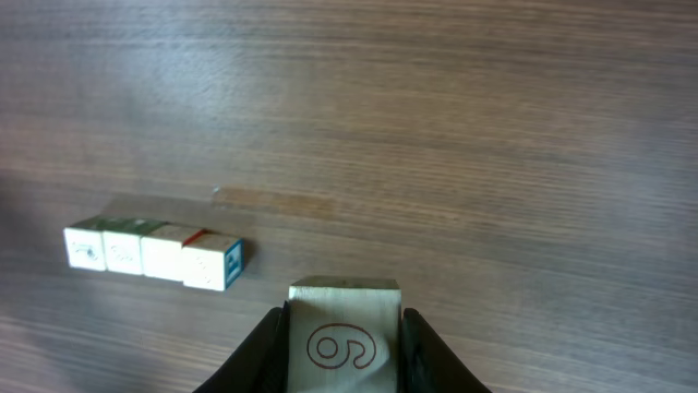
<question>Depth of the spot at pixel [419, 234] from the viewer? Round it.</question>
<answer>The distance from the camera to the spot at pixel [419, 234] is 24 cm.</answer>
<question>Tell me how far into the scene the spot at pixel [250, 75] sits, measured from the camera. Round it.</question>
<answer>The spot at pixel [250, 75] has a depth from the camera of 23 cm.</answer>
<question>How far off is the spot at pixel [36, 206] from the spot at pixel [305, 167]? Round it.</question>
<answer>The direct distance between the spot at pixel [305, 167] and the spot at pixel [36, 206] works out to 22 cm.</answer>
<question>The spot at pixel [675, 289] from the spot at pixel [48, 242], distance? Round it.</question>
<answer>Measured in 3D, the distance from the spot at pixel [675, 289] to the spot at pixel [48, 242] is 46 cm.</answer>
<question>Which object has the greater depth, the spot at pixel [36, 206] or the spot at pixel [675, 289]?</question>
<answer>In this photo, of the spot at pixel [36, 206] and the spot at pixel [675, 289], the more distant one is the spot at pixel [36, 206].</answer>
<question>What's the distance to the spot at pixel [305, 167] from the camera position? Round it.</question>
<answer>The distance from the camera to the spot at pixel [305, 167] is 24 cm.</answer>
